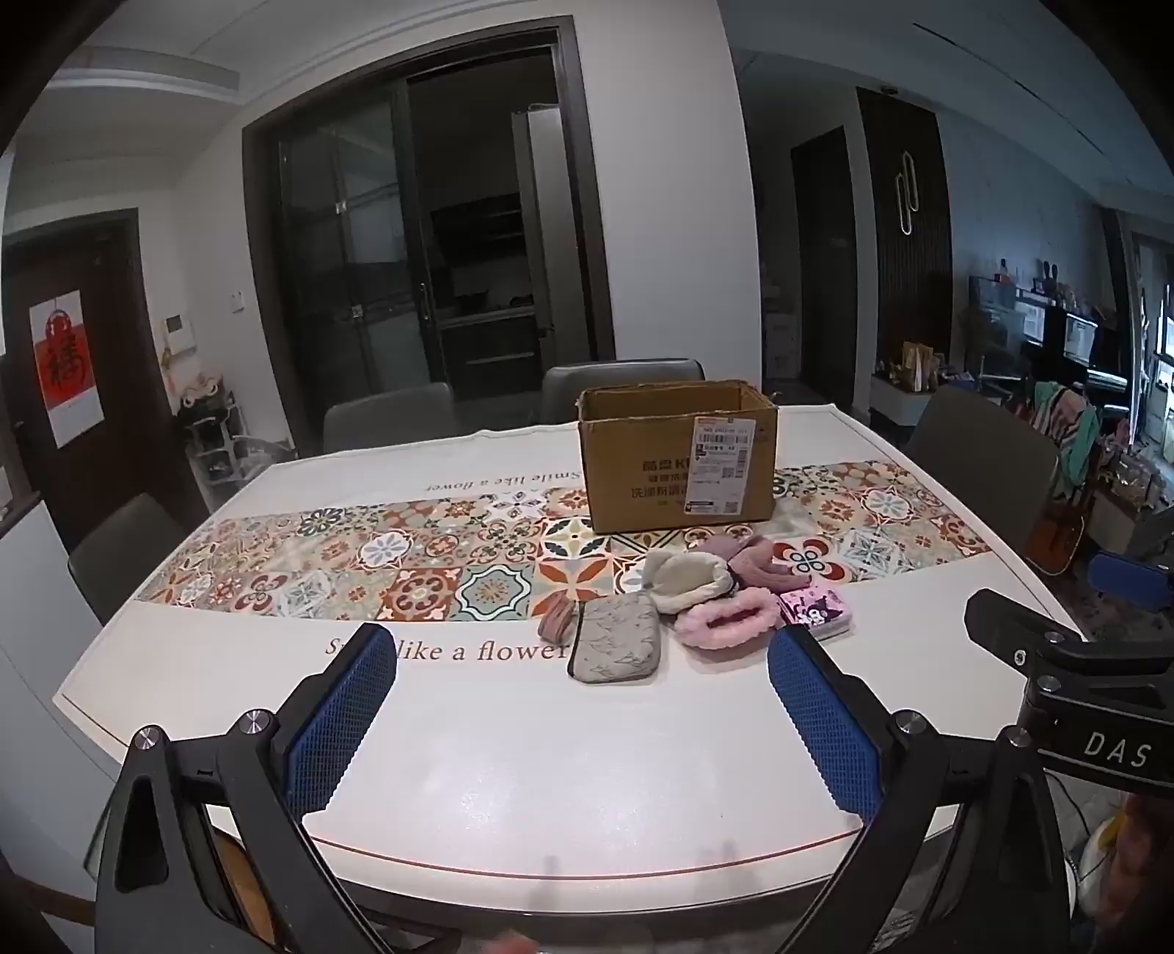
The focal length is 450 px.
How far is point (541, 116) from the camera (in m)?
1.347
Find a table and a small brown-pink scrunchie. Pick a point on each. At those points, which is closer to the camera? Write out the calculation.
Table: at (513, 770), depth ≈ 29.8 cm
Small brown-pink scrunchie: at (555, 621), depth ≈ 40.3 cm
Compare the depths: 29.8 < 40.3
Answer: table
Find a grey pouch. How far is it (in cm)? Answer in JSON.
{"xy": [614, 646], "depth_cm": 38.5}
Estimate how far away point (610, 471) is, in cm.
52.2
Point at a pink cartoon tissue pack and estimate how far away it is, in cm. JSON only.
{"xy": [815, 613], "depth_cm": 36.4}
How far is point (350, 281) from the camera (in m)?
1.623
